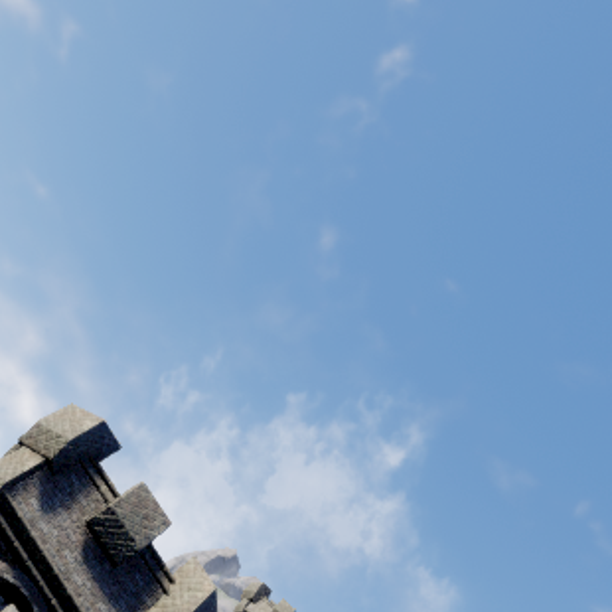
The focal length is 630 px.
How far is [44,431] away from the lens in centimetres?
1530

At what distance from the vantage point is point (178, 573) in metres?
15.9

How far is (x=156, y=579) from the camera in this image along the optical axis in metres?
15.2

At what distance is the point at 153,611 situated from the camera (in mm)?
14716

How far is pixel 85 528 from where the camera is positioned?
14696 mm

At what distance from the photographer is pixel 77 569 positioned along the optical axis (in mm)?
14073

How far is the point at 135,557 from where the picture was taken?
15.2 meters
